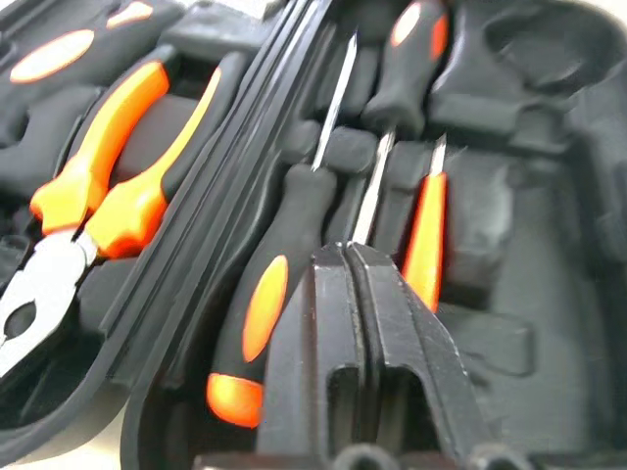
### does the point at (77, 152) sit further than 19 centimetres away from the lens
No.

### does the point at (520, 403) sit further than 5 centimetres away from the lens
Yes.

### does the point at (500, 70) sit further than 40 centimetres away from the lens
No.

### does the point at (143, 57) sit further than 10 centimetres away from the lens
Yes.

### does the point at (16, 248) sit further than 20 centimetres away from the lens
No.

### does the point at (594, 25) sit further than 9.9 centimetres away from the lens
Yes.

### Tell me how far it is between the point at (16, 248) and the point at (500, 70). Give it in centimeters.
19.7

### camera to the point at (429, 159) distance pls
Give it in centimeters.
13.9

